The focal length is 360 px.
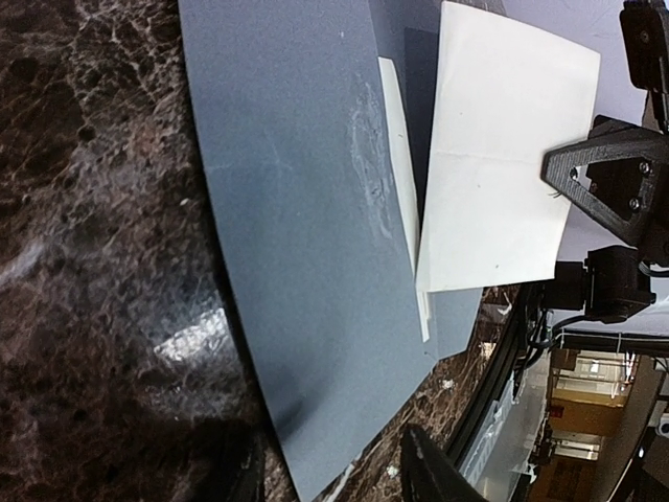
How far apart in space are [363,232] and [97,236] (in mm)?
86

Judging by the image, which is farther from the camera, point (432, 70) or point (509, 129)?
point (432, 70)

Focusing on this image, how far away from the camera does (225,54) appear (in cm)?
8.2

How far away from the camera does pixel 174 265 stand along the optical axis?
77mm

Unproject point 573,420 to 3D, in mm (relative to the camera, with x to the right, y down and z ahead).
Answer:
(3735, 2536, 4097)

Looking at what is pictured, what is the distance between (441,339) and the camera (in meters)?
0.179

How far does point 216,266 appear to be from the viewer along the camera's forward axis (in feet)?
0.283

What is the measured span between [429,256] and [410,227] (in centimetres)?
1.7

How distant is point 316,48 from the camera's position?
0.106 meters

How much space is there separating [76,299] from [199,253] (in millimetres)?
31

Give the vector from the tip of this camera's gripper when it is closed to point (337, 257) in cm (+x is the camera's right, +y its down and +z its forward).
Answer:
(0.1, -5.2, 2.3)

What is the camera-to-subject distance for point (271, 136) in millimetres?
95

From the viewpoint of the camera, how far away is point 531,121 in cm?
14.4

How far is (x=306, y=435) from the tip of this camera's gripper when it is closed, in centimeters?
2.0

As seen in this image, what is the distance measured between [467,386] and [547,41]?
221 mm

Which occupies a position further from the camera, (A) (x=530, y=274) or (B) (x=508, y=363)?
(B) (x=508, y=363)

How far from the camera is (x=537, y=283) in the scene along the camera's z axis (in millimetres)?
389

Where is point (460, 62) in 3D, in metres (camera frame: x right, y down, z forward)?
(0.059, -0.083, 0.134)

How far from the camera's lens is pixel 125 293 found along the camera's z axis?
69mm

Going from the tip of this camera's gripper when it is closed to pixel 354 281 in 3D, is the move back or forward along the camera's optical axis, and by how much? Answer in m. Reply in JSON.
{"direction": "forward", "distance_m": 0.031}

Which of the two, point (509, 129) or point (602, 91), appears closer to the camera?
point (509, 129)

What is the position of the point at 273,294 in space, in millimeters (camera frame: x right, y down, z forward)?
(-14, 12, 98)

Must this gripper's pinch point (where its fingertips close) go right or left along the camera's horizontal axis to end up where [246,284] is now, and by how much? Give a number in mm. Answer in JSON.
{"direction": "left", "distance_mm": 23}

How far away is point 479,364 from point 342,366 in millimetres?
176

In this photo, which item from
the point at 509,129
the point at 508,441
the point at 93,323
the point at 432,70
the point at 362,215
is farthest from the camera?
the point at 508,441

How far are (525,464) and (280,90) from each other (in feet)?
2.694

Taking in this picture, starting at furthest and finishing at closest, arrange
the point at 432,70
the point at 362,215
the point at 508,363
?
1. the point at 508,363
2. the point at 432,70
3. the point at 362,215
